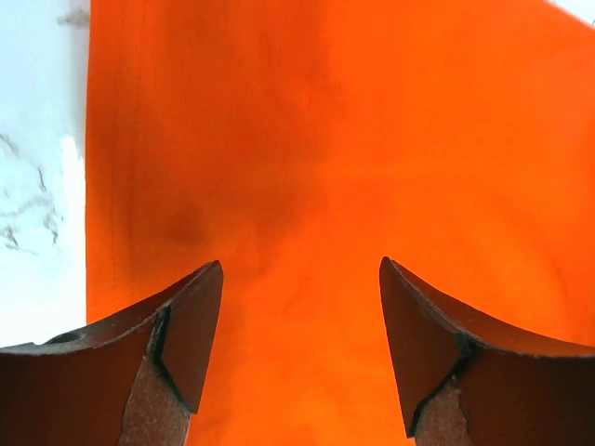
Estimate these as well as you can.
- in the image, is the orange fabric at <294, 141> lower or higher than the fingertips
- higher
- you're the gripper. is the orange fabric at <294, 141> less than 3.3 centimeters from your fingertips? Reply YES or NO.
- NO
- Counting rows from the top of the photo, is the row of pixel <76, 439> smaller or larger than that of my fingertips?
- larger
